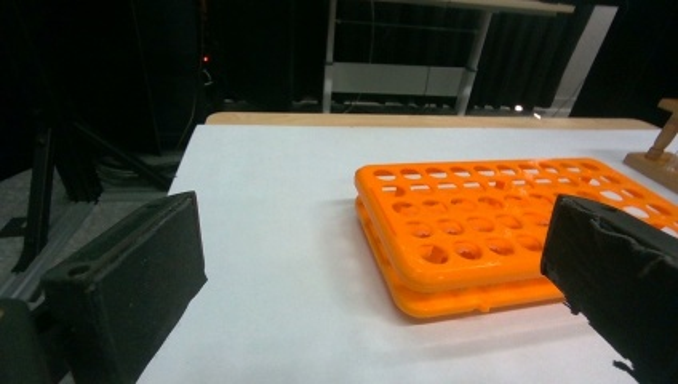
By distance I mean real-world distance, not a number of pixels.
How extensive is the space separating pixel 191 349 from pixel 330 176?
212 mm

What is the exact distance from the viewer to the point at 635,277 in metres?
0.063

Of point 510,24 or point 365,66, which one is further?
point 510,24

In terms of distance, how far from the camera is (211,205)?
305 millimetres

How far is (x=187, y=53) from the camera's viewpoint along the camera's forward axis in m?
1.288

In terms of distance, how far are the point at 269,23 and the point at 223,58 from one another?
1.451 ft

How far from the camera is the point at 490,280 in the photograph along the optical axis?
0.201 metres

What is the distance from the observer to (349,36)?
6.434 feet

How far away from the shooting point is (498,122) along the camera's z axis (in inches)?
23.53

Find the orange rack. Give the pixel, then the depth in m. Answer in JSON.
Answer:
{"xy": [480, 232], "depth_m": 0.225}

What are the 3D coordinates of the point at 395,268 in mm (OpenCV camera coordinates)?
(33, 44, 205)

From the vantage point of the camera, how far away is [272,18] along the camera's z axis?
60.59 inches

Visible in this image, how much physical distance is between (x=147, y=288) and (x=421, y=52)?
227.9cm

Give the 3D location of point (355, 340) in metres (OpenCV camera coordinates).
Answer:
(0.010, 0.088, 0.207)

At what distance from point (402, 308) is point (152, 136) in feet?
4.583

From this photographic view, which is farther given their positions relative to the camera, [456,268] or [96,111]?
[96,111]

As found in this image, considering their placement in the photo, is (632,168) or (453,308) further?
(632,168)

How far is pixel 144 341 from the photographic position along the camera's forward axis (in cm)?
6.6
